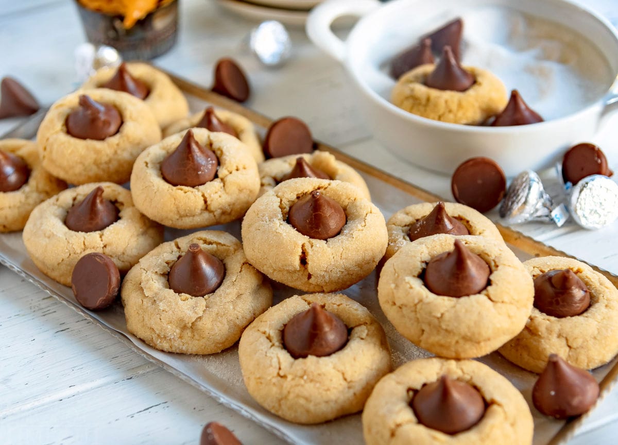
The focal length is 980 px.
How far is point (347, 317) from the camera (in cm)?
32.7
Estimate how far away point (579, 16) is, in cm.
43.7
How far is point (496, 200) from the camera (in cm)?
38.9
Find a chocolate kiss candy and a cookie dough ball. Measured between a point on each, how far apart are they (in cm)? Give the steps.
Chocolate kiss candy: pixel (448, 405), depth ~ 28.5 cm
Cookie dough ball: pixel (455, 312), depth ~ 30.0 cm
Offset in the image plane ~ 2.6 cm
Depth offset = 30.0 - 28.5 = 1.5 cm
Distance = sqrt(offset in the image plane**2 + depth offset**2) = sqrt(2.6**2 + 1.5**2) = 3.0 cm
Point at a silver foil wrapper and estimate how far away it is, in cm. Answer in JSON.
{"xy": [271, 43], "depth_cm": 48.9}
